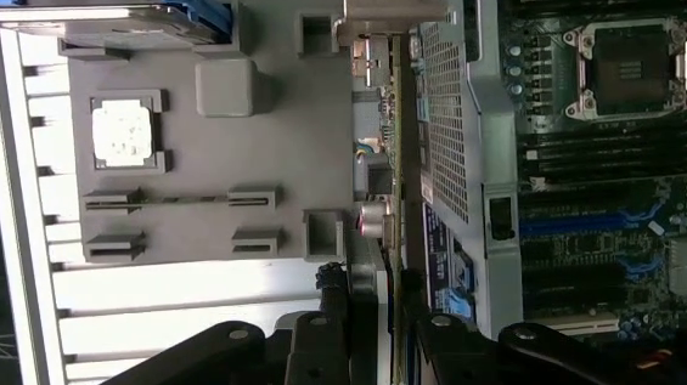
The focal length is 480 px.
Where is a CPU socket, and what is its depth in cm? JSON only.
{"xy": [630, 60], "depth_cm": 36.2}
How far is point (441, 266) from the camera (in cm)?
37.8
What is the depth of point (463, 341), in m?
0.101
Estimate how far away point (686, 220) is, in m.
0.378
